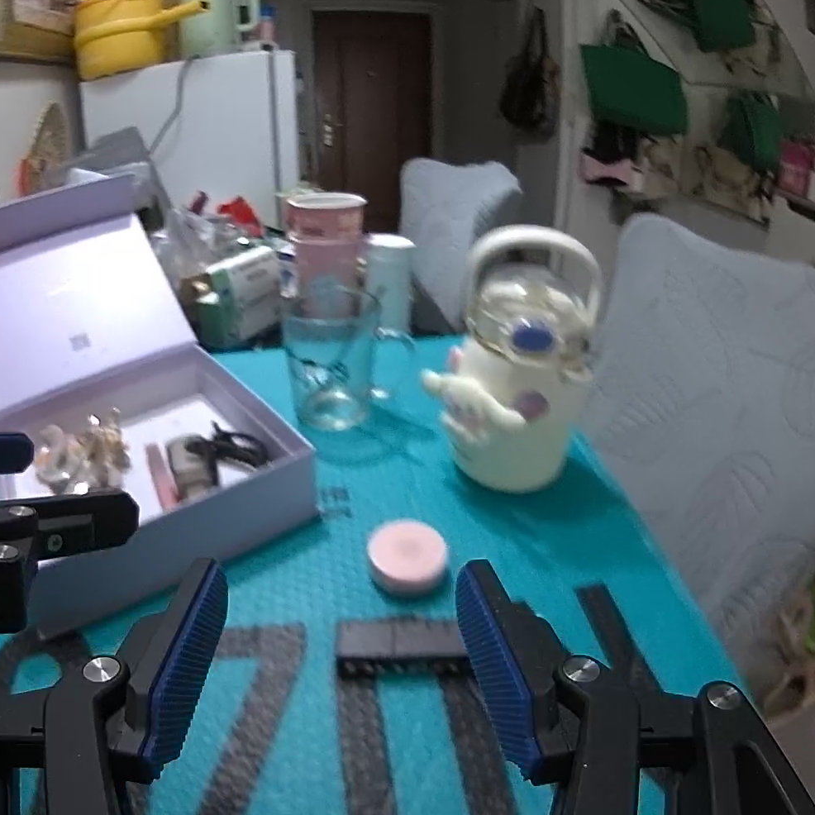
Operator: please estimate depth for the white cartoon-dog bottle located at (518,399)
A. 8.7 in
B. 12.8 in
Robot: B
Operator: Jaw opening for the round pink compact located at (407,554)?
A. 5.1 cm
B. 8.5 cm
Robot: A
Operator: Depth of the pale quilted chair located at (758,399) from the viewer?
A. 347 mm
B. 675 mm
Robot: A
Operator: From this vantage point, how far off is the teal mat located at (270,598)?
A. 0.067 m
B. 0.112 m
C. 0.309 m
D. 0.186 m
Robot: C
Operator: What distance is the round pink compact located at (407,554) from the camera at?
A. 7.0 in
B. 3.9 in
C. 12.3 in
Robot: C
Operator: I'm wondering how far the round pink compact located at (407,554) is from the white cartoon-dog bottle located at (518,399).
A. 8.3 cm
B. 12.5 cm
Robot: B
